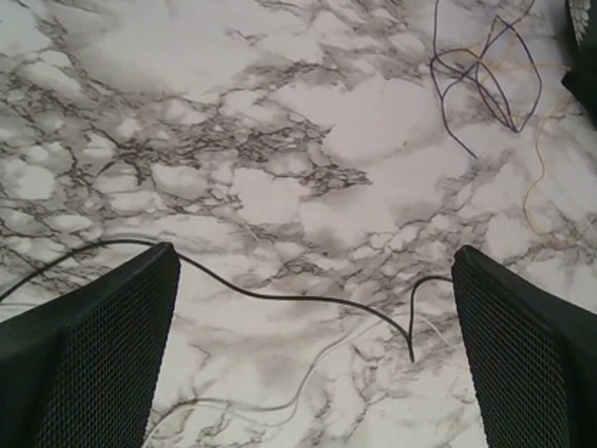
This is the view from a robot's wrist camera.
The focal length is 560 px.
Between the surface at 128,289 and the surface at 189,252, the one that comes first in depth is the surface at 128,289.
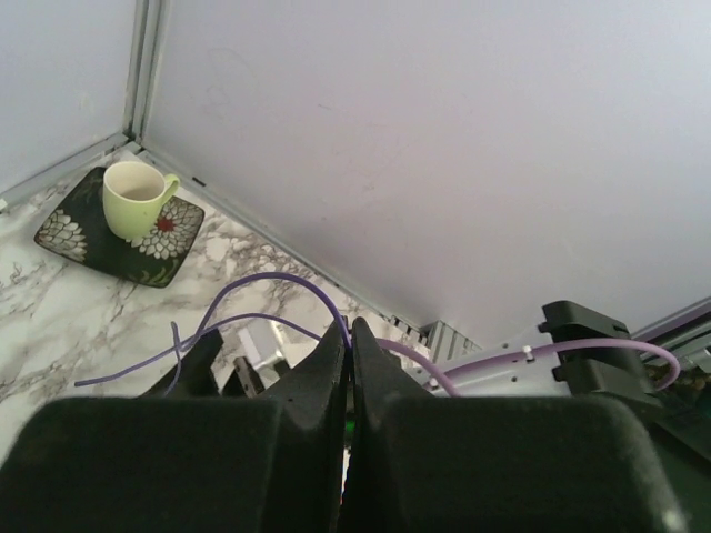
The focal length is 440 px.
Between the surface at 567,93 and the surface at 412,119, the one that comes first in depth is the surface at 567,93.
